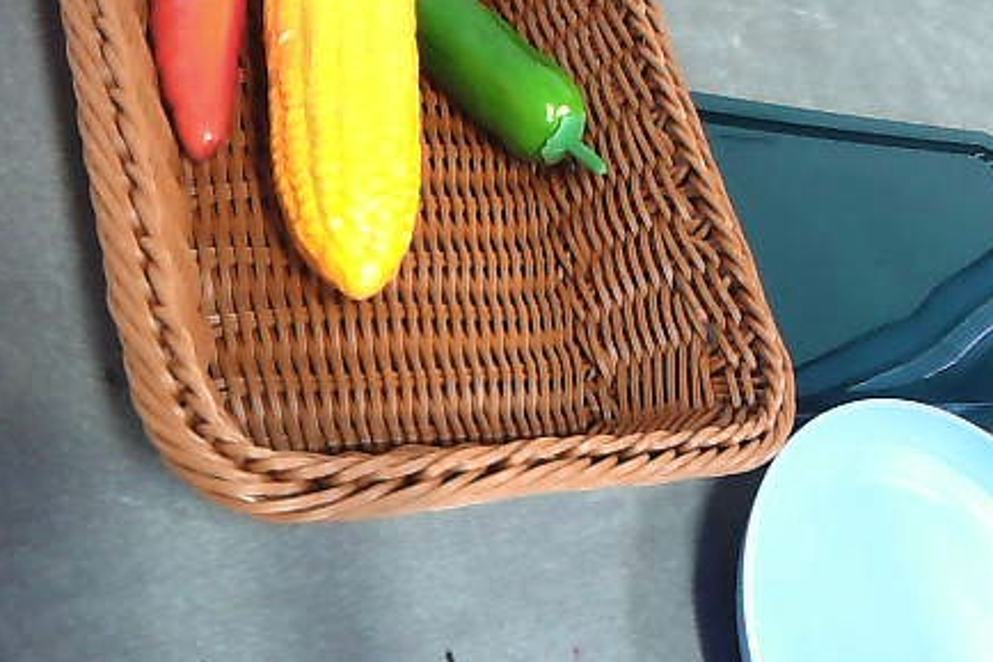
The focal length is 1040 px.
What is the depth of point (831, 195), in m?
0.48
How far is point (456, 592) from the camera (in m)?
0.32
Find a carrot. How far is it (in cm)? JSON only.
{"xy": [197, 28], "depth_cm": 31.1}
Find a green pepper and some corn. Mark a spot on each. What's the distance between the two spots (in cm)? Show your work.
Green pepper: at (493, 67), depth ≈ 35.7 cm
Corn: at (344, 99), depth ≈ 30.1 cm
Offset across the image ≈ 5.1 cm
Depth offset = 35.7 - 30.1 = 5.6 cm
Total distance = sqrt(offset across the image^2 + depth offset^2) = sqrt(5.1^2 + 5.6^2) = 7.6 cm
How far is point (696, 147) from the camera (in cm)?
35.4
